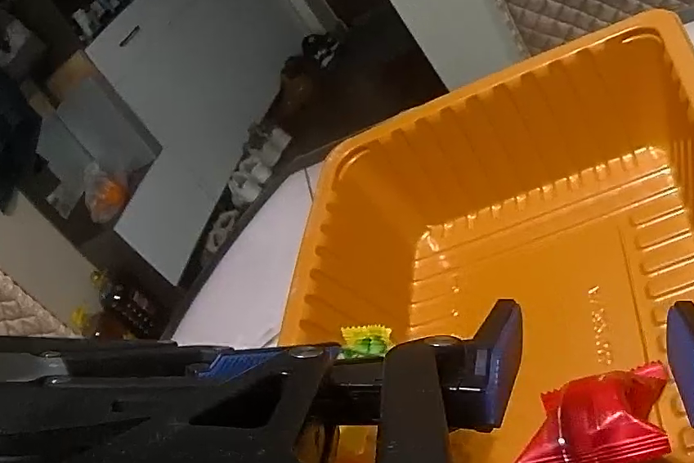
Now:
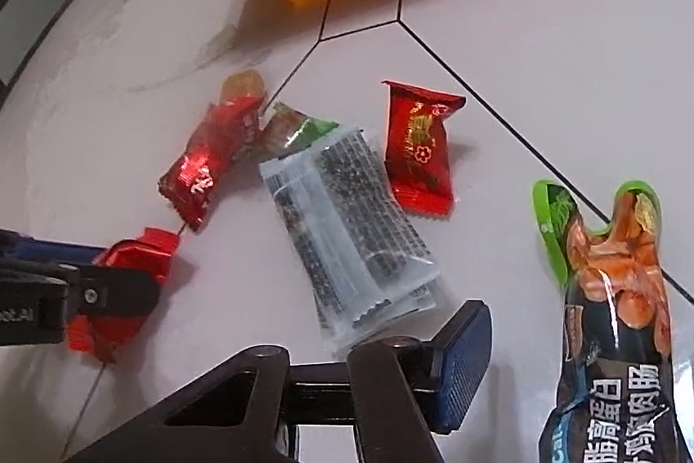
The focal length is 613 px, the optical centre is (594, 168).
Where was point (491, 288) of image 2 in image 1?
out of view
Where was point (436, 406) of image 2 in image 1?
on the gripper
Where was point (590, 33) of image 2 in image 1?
out of view
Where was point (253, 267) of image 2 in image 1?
out of view
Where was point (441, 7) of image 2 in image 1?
out of view
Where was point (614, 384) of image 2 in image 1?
out of view
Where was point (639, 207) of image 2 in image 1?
out of view
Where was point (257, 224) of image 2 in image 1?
out of view
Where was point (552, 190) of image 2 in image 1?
out of view
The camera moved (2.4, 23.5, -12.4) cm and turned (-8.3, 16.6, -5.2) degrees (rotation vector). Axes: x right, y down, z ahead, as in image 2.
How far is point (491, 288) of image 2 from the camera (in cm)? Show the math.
Match in image 1: out of view, so can't triangulate
Depth by eye ≈ 20.1 cm
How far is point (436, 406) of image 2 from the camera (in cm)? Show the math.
Match in image 1: it moves with the camera, so can't triangulate
Depth by eye ≈ 9.3 cm
